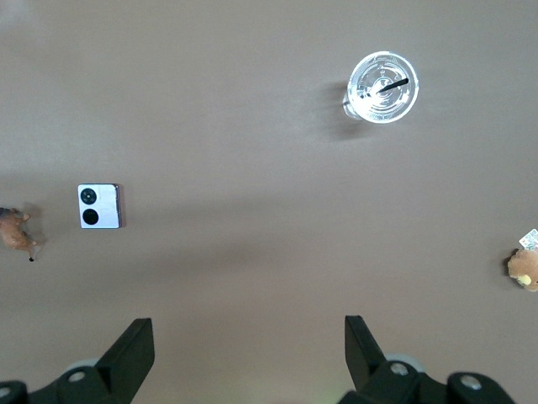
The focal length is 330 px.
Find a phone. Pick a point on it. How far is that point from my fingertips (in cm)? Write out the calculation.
Where the fingertips would meet: pixel (249, 321), depth ≈ 16.4 cm
Phone: pixel (101, 206), depth ≈ 62.2 cm
Forward = object depth - fingertip depth = 62.2 - 16.4 = 45.8 cm
Right of the fingertips ≈ -31.6 cm
Down from the fingertips ≈ -5.3 cm
Distance = √(forward² + right² + down²) = √(45.8² + (-31.6)² + (-5.3)²) = 55.9 cm
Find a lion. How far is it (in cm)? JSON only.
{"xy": [14, 228], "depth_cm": 62.3}
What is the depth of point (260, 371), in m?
0.683
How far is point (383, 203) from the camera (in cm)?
61.5
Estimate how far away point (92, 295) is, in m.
0.671
